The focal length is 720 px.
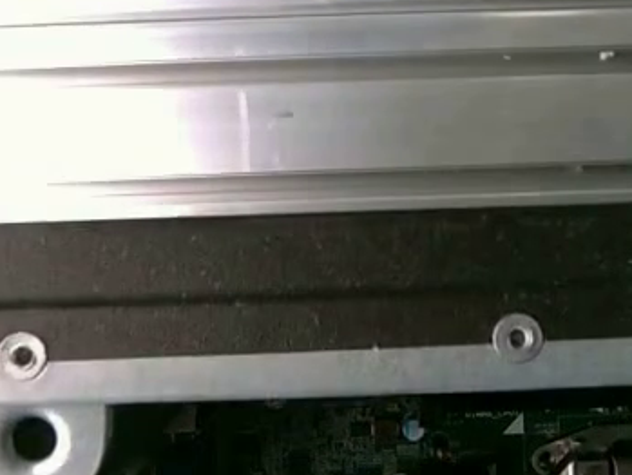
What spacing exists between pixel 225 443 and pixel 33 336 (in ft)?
0.525

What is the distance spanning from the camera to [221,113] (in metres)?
0.252

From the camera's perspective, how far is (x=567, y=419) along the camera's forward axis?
21.7cm

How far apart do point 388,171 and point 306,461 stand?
3.85 inches

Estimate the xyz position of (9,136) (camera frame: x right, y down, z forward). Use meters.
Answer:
(-0.106, -0.036, 0.260)

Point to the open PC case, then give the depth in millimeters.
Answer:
(357, 269), 73 millimeters

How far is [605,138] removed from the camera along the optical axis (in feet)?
0.788

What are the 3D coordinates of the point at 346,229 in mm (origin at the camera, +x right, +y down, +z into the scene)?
(3, -1, 73)

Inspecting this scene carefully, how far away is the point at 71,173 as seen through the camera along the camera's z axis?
25.8 cm

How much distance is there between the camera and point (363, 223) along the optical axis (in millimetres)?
72

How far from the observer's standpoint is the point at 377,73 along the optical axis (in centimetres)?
24.6

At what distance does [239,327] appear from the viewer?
0.244ft

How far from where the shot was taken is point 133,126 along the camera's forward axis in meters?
0.255

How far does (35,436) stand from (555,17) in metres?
0.218

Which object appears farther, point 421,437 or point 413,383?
point 421,437

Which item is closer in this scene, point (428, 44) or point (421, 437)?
point (421, 437)

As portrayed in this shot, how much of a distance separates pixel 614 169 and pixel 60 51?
19.9 centimetres
